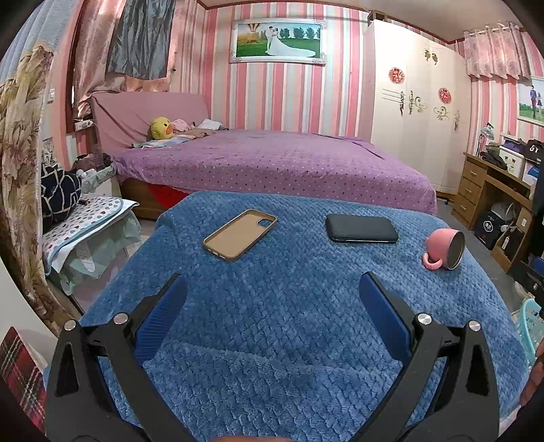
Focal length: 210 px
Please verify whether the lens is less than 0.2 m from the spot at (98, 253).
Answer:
no
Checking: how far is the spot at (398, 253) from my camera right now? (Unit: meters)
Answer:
Roughly 0.353 m.
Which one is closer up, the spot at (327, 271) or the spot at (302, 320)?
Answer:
The spot at (302, 320), it seems.
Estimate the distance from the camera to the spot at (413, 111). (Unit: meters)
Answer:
1.820 m.
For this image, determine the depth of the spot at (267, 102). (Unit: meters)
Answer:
The spot at (267, 102) sits about 2.611 m away.
